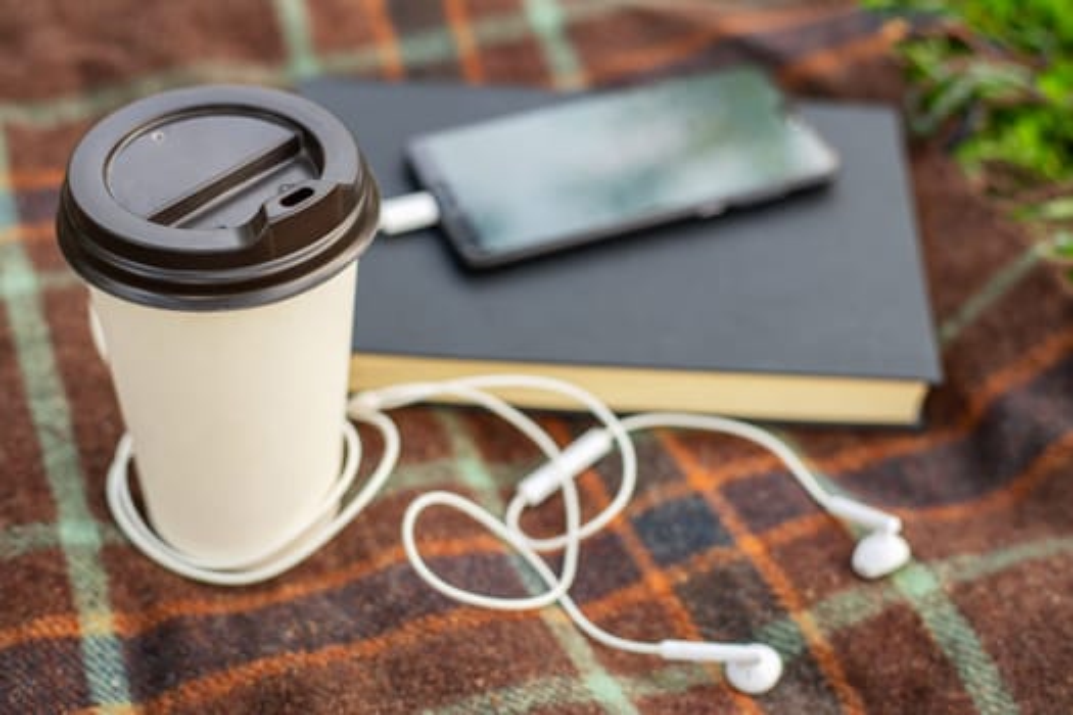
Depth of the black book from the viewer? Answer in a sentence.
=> The camera is 684 millimetres from the black book.
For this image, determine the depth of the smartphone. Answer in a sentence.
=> The camera is 717 millimetres from the smartphone.
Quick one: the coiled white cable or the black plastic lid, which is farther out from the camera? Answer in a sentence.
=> My answer is the coiled white cable.
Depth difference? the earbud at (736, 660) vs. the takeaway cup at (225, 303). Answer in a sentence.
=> It's 80 millimetres deeper.
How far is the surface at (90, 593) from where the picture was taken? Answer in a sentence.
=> The surface at (90, 593) sits about 602 millimetres away.
